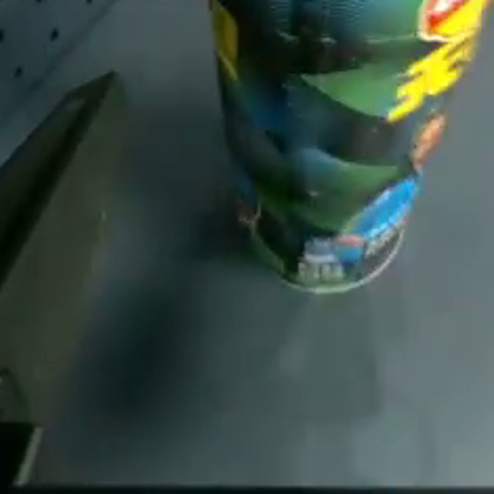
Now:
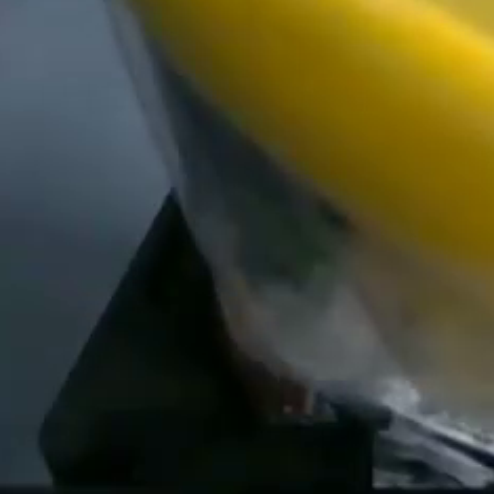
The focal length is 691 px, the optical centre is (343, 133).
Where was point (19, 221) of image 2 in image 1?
[202, 127]
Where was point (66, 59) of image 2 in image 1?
hidden
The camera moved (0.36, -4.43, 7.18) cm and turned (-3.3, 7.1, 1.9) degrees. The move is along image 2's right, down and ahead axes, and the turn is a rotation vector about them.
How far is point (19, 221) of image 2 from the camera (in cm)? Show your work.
Same point in image 1: (202, 127)
Lens distortion: small
Without the rotation = (202, 127) rotated by (3.3, -7.1, -1.9) degrees = (109, 93)
Shift in y = 93 - 221 = -128 px
Pixels from centre = 93 - 133 = -40 px
Depth = (focal length × move down - pixels from centre × move ahead) / shift = (691 × (-4.43) - (-40) × 7.18) / (-128) = (-3061.13 - (-287.2)) / (-128) = -2773.93 / (-128) = 21.7 cm
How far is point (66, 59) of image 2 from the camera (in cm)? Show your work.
Same point in image 1: hidden, so can't triangulate
Depth by eye ≈ 24.5 cm
